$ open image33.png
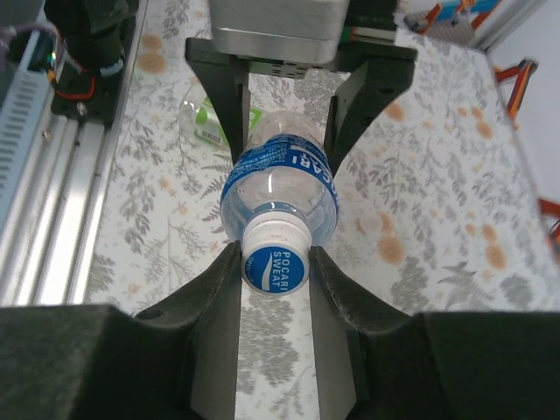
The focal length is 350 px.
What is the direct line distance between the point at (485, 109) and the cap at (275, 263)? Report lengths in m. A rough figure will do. 0.73
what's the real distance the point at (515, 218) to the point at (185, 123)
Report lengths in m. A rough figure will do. 0.57
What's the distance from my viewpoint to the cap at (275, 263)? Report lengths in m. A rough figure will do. 0.14
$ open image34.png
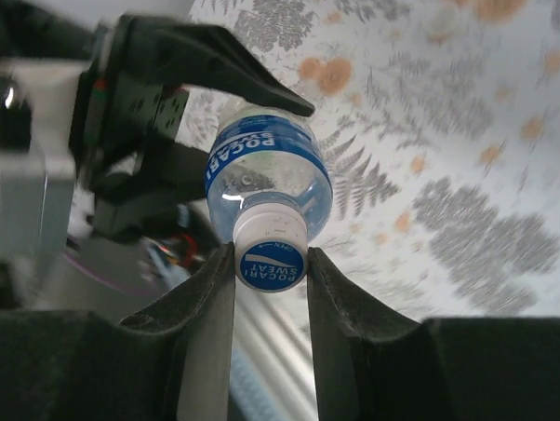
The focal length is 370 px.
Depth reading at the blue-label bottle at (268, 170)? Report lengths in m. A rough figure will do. 0.16
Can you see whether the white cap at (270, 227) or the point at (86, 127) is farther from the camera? point at (86, 127)
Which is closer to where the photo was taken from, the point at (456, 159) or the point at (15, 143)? point at (15, 143)
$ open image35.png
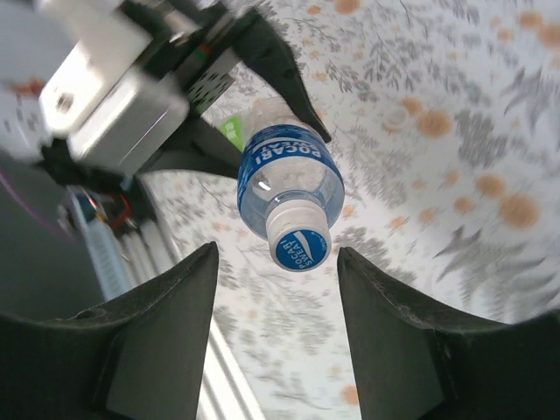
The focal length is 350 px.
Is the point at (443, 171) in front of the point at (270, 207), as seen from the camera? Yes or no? No.
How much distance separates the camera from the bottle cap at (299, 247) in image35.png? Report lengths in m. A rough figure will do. 0.16
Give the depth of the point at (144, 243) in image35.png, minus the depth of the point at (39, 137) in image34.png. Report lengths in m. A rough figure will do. 0.39
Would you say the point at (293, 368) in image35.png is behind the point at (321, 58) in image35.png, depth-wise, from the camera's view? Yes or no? No.
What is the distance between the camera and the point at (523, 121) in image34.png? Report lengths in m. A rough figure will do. 0.31
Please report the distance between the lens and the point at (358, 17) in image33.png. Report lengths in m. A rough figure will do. 0.15
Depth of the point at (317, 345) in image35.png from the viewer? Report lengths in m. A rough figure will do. 0.40
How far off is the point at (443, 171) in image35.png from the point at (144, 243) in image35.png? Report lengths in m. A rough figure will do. 0.42
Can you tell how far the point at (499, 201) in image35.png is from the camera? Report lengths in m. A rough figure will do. 0.40
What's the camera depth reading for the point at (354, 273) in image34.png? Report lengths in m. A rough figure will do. 0.38
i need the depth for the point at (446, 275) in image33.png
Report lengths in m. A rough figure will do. 0.50
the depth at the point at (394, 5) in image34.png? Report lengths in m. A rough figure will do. 0.39
